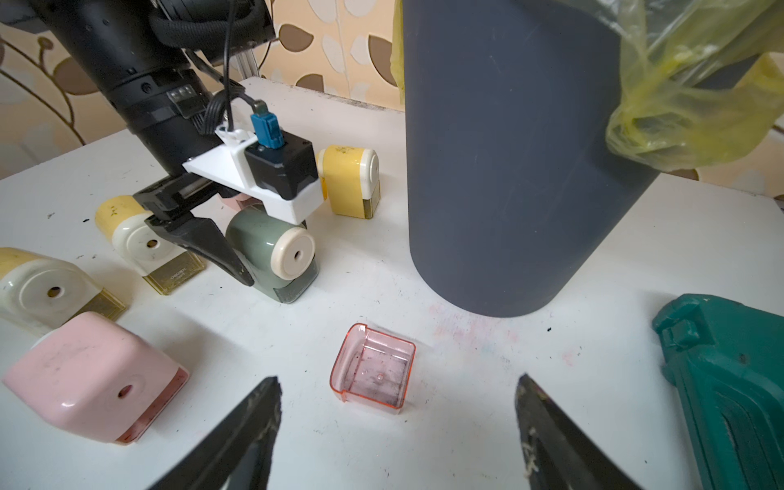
Prompt: Do we move right or left to line up with the green pencil sharpener?
Response: Left

Prompt: Would moving the gripper 8 cm in its pointing direction leave it still before the green pencil sharpener?
Response: Yes

